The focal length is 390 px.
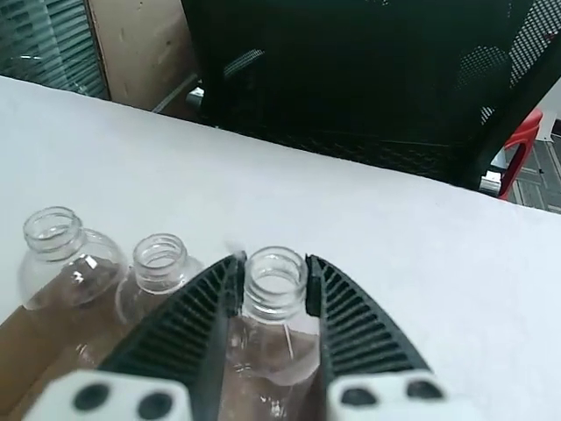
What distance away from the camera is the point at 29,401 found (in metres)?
0.204

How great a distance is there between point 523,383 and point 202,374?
0.236m

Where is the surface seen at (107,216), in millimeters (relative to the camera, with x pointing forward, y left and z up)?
(311, 142, -4)

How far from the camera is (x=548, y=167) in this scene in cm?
174.6

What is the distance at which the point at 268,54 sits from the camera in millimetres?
515

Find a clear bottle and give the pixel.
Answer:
(267,343)

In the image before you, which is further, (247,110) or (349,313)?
(247,110)

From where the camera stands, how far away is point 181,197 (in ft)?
1.098

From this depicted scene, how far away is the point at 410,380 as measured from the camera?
7.9 cm

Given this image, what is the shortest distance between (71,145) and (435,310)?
0.347 metres

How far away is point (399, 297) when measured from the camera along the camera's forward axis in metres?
0.281

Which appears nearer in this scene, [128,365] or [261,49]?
[128,365]

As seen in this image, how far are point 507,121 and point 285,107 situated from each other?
0.296 m

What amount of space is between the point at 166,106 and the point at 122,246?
1.177 meters

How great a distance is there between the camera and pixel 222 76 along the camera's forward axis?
0.585m

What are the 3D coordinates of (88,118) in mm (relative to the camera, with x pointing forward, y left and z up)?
(408, 205, 94)

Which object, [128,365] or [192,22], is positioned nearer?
[128,365]

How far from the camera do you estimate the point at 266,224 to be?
32.0 centimetres
